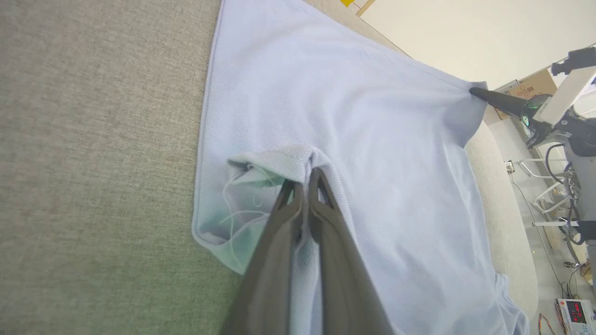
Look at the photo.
Judging by eye, point column 78, row 323 is 3.6 in from the camera.
Of point column 364, row 148 and point column 331, row 32, nearest the camera position is point column 364, row 148.
The estimated depth of point column 152, row 278 from the camera is 4.3 in.
Between point column 263, row 93 and point column 84, row 65, the lens is nearest to point column 84, row 65.
The distance from point column 331, row 32 to point column 263, row 93 is 5.4 in.
